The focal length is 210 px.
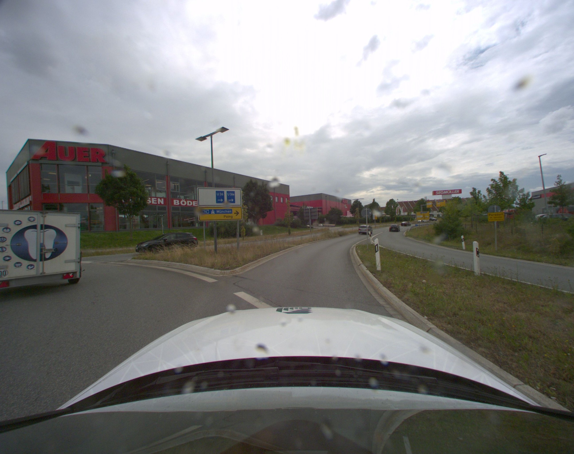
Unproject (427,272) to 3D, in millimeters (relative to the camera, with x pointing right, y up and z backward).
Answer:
(4484, -1510, -7058)

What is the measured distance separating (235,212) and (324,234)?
21.3 m

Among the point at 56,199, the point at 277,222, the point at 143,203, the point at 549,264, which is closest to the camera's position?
the point at 549,264

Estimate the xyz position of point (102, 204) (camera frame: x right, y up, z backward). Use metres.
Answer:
(-23.19, 2.63, -26.48)

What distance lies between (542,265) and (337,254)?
8.60 metres

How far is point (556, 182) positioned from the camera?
2686 centimetres

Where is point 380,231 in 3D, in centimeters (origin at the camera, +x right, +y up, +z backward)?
(1765, -123, -4251)

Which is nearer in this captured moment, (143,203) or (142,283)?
(142,283)

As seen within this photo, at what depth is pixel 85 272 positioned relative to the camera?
5.68 m

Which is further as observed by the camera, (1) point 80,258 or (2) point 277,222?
(2) point 277,222

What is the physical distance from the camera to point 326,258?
1089 centimetres

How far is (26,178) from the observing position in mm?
26272

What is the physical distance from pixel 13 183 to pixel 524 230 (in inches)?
2523

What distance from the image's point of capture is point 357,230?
42999mm

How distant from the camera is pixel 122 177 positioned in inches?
861

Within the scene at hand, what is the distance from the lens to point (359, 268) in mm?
8156

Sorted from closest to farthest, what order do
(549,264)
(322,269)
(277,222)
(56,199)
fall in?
(322,269) → (549,264) → (56,199) → (277,222)

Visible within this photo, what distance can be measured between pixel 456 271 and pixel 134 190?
2678 cm

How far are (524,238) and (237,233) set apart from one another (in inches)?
1199

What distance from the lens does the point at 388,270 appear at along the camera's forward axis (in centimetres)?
719

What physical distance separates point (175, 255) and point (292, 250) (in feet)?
23.5

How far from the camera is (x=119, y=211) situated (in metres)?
23.2

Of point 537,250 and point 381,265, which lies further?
point 537,250
